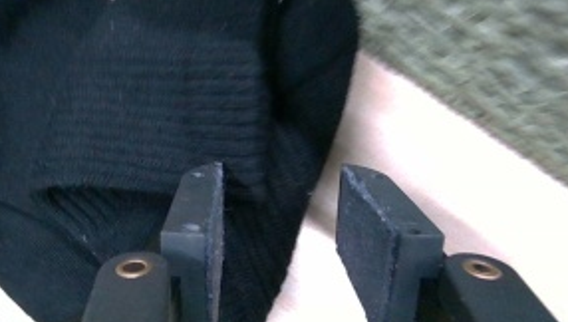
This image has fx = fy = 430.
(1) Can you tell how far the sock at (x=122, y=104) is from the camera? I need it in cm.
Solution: 9.4
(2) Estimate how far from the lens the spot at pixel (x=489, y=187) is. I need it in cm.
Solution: 15.2
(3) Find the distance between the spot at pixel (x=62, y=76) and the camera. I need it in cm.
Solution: 14.2
